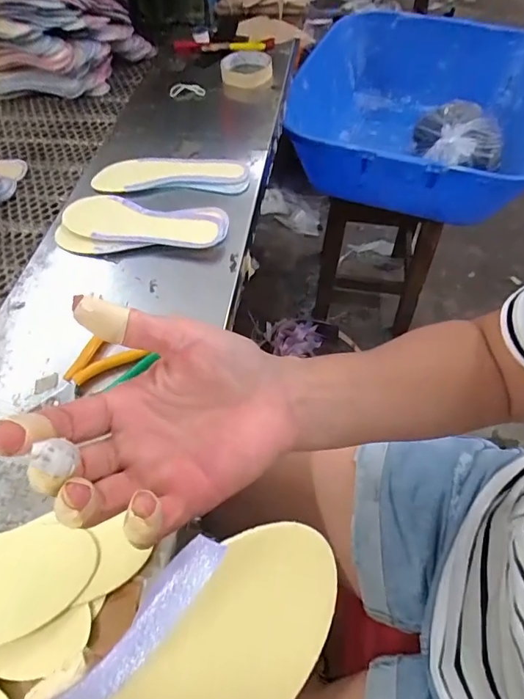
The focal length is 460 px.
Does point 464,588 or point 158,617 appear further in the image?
point 464,588

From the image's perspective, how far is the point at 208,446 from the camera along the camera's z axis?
0.222 metres

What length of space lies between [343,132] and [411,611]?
3.156 ft

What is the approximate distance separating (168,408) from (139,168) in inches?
17.52

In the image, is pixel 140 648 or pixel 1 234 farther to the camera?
pixel 1 234

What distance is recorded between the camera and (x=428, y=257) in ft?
3.581

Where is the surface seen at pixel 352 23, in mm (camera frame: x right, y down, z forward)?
(187, -677, 931)

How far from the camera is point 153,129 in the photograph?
627 millimetres

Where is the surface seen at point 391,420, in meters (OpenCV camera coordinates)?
(0.081, 0.044, 0.288)

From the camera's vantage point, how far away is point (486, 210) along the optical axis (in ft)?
2.788

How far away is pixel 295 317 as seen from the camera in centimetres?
132.6

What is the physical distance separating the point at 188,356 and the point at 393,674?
0.384 meters

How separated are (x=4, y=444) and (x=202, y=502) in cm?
8.7

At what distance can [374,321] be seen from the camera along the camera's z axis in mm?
1327

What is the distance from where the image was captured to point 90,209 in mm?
523

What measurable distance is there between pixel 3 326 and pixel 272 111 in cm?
46.3

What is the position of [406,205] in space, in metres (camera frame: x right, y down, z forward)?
(0.267, -0.266, 0.841)

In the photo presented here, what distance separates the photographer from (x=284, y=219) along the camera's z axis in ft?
5.188

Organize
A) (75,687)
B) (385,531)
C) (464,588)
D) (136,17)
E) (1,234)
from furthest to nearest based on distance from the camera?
(136,17)
(1,234)
(385,531)
(464,588)
(75,687)

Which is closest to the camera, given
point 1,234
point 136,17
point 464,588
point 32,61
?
point 464,588

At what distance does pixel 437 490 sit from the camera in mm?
436

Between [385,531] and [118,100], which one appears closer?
[385,531]

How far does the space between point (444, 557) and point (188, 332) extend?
32.7 cm
